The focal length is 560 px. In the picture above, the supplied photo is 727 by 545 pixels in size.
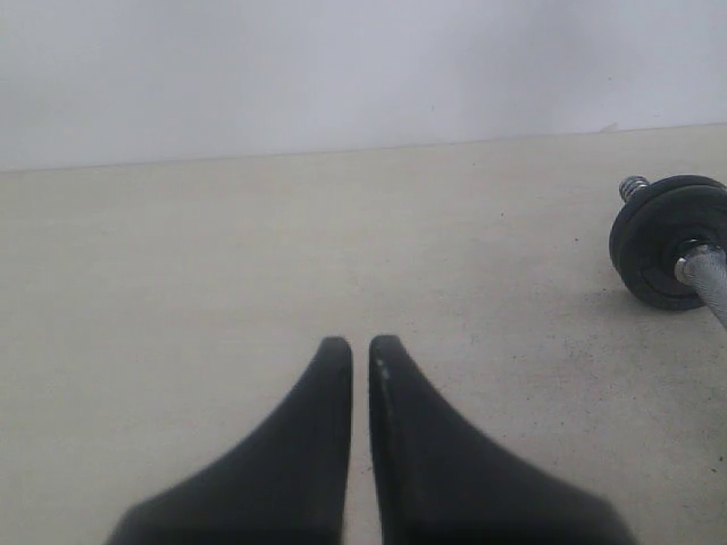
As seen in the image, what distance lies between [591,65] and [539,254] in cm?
27.9

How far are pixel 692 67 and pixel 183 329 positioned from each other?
59.7 cm

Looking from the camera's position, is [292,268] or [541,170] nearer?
[292,268]

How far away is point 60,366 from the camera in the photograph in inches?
15.25

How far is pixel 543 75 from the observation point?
0.629m

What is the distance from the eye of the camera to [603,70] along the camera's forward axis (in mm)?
626

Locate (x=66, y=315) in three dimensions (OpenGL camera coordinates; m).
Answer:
(-0.226, -0.052, -0.433)

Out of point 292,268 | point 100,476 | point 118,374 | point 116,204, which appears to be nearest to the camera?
point 100,476

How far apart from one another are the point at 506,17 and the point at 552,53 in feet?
0.222

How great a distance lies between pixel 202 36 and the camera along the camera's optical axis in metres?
0.596

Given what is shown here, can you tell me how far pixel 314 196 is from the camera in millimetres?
576

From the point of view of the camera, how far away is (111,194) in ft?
1.977

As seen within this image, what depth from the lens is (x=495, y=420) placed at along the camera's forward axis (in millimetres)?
330

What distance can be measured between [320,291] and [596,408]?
0.210 m

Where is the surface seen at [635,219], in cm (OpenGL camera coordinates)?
(17.9, 1.8, -36.9)

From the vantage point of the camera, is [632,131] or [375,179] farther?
[632,131]

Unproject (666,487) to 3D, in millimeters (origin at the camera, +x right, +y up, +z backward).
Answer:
(157, -124, -291)

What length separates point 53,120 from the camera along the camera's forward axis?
25.35 inches

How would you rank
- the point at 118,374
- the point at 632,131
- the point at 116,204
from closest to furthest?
the point at 118,374 → the point at 116,204 → the point at 632,131

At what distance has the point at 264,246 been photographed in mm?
499

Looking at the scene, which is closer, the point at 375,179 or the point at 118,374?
the point at 118,374

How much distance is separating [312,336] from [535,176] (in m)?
0.320

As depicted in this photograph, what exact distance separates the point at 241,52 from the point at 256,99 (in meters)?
0.052
